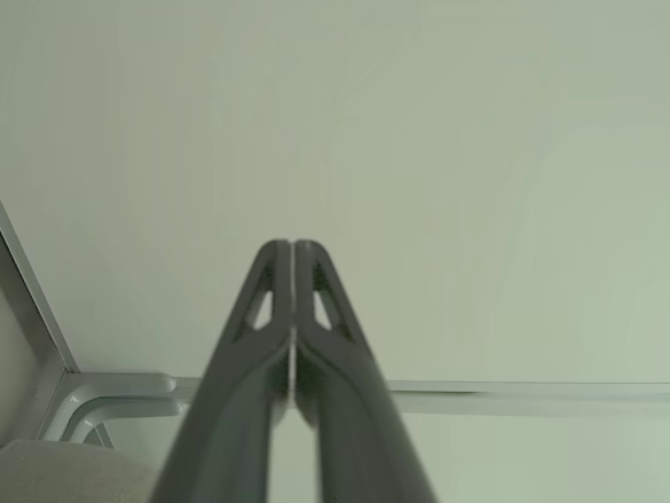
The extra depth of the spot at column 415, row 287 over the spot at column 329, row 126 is 14 cm.
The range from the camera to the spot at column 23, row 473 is 63 cm.
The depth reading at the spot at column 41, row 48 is 54 cm.
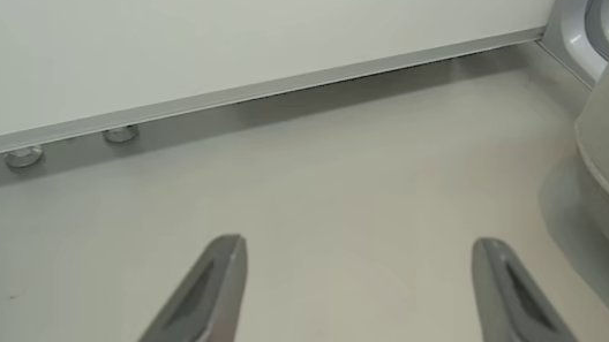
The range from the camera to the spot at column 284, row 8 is 58 cm.
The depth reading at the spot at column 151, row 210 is 60 cm.
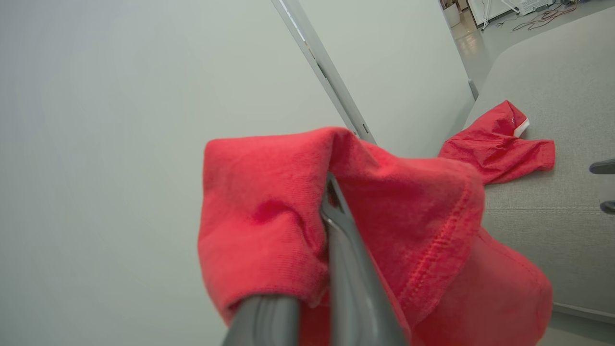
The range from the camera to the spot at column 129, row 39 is 41 cm.
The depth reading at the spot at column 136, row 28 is 42 cm.
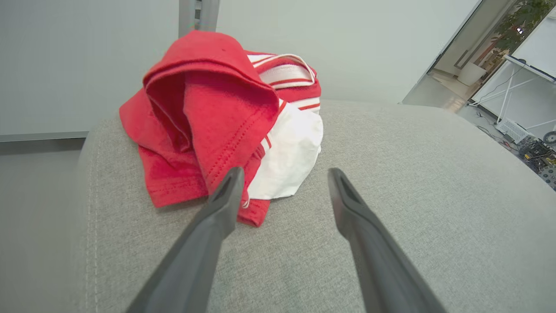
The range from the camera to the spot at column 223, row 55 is 14 cm.
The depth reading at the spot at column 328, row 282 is 16 cm.
